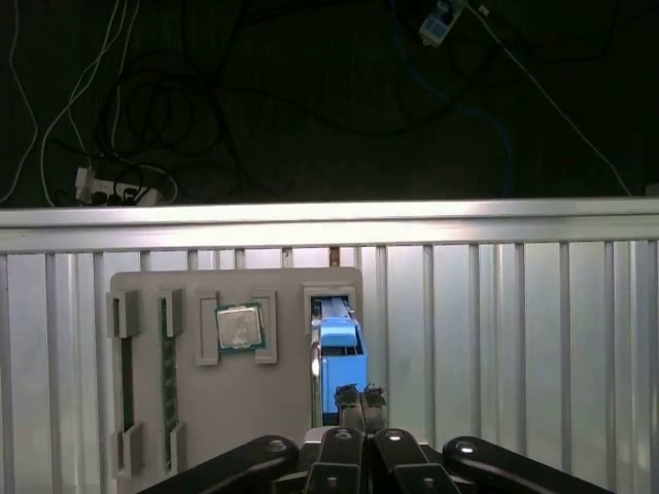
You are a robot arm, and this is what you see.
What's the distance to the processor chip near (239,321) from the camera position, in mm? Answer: About 320mm
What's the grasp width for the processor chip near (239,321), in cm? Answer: About 3.5cm
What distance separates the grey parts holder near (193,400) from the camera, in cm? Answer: About 33.2cm
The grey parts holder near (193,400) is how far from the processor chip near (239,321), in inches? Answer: About 3.1in
